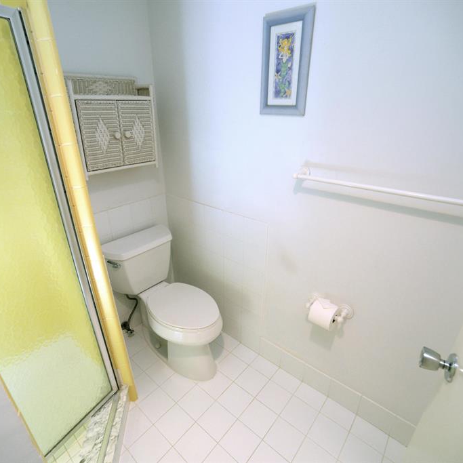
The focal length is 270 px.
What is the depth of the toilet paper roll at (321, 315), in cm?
127.4
